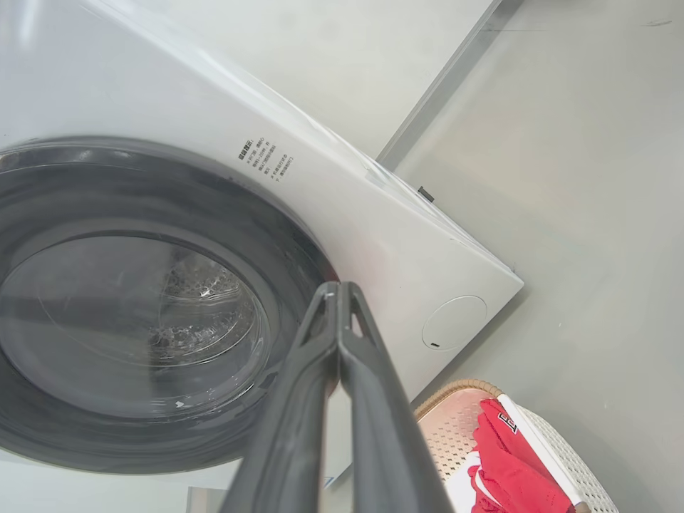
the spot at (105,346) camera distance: 0.486 m
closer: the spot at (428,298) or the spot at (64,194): The spot at (64,194)
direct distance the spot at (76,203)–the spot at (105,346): 0.242 m
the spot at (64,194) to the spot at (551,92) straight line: 0.849 m
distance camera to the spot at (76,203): 0.340 m
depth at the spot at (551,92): 0.731 m
